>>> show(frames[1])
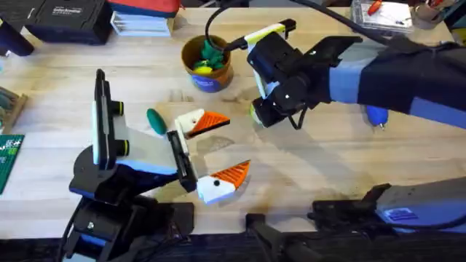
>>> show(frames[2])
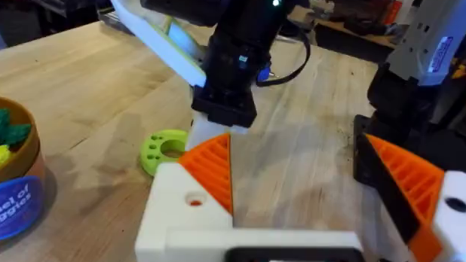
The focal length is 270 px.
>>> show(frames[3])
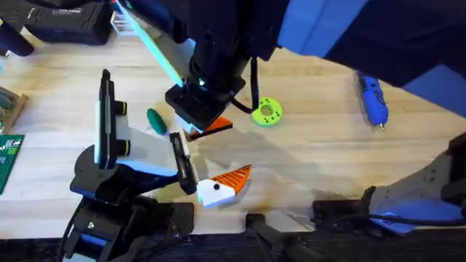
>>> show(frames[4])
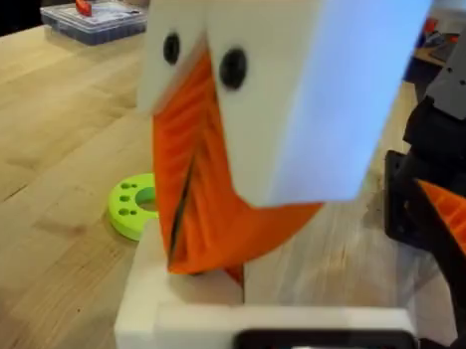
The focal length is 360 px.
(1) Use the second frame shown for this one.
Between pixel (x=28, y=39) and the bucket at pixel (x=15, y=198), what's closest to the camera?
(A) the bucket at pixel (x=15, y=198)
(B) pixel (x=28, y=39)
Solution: (A) the bucket at pixel (x=15, y=198)
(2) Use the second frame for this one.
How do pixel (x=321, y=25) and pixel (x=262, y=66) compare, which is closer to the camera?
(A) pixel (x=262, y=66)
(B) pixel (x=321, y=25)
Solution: (A) pixel (x=262, y=66)
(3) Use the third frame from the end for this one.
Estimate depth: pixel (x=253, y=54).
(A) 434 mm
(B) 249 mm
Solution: (B) 249 mm
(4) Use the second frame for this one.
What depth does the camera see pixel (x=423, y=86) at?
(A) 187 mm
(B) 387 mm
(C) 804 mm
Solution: (B) 387 mm
